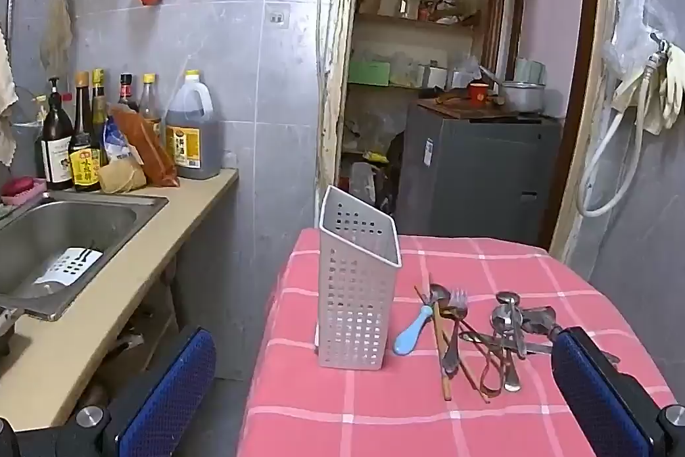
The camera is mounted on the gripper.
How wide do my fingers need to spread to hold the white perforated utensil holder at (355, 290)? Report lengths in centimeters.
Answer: 7.8 centimeters
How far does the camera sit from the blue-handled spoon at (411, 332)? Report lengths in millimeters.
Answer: 494 millimeters
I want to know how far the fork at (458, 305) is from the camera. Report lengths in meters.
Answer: 0.559 meters
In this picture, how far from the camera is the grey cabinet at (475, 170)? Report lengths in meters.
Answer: 1.736 meters
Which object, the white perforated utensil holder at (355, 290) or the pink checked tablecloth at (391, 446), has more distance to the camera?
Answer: The white perforated utensil holder
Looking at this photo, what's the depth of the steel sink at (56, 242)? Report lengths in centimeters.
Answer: 67.9 centimeters
